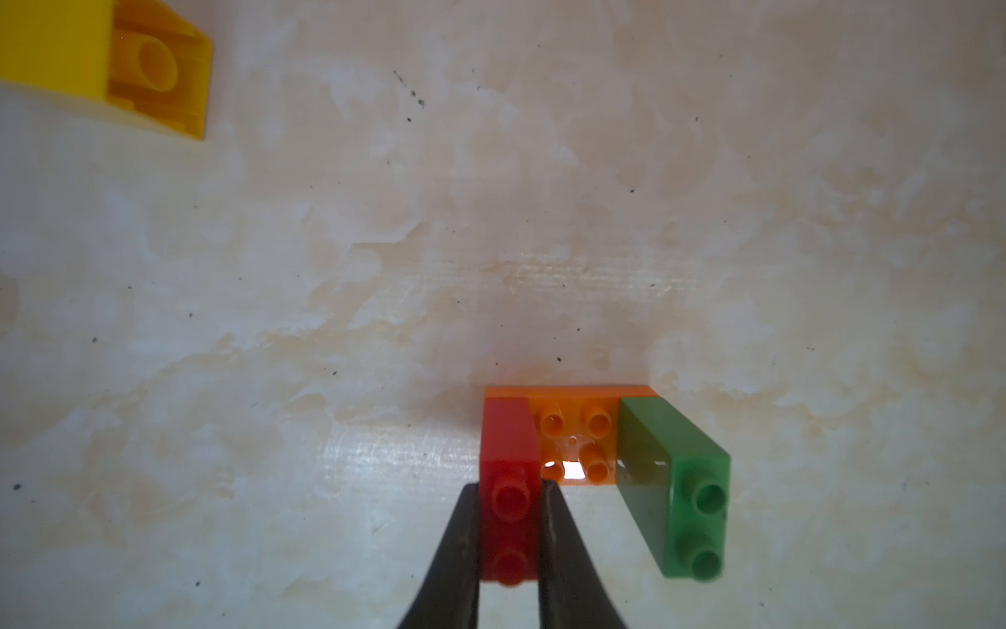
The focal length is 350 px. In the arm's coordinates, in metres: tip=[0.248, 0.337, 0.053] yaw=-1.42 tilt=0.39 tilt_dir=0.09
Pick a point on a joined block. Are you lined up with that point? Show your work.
Joined block: at (508, 455)
Going straight down, the gripper lands at: (507, 504)
Gap right in the image ≈ 0.000 m
Gap up in the image ≈ 0.018 m
Image right, in the arm's axes = (cos(yaw), sin(yaw)) = (cos(-1.42), sin(-1.42)) = (0.150, -0.989)
Image up, in the arm's axes = (-sin(yaw), cos(yaw)) = (0.989, 0.150)
Move = gap right × image right + gap up × image up = 0.000 × (0.150, -0.989) + 0.018 × (0.989, 0.150) = (0.018, 0.003) m
Goal = tip + move = (0.248, 0.337) + (0.018, 0.003) = (0.266, 0.340) m
Distance to move = √(0.018² + 0.003²) = 0.018 m
Lined up (within 0.02 m)? 0.018 < 0.02, so yes
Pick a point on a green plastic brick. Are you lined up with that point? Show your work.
Green plastic brick: at (672, 479)
Going straight down, the gripper lands at: (507, 504)
Gap right in the image ≈ 0.042 m
Gap up in the image ≈ 0.010 m
Image right, in the arm's axes = (cos(yaw), sin(yaw)) = (cos(-1.42), sin(-1.42)) = (0.150, -0.989)
Image up, in the arm's axes = (-sin(yaw), cos(yaw)) = (0.989, 0.150)
Move = gap right × image right + gap up × image up = 0.042 × (0.150, -0.989) + 0.010 × (0.989, 0.150) = (0.016, -0.040) m
Goal = tip + move = (0.248, 0.337) + (0.016, -0.040) = (0.264, 0.297) m
Distance to move = √(0.016² + (-0.040)²) = 0.043 m
Lined up (within 0.02 m)? 0.043 ≥ 0.02, so no
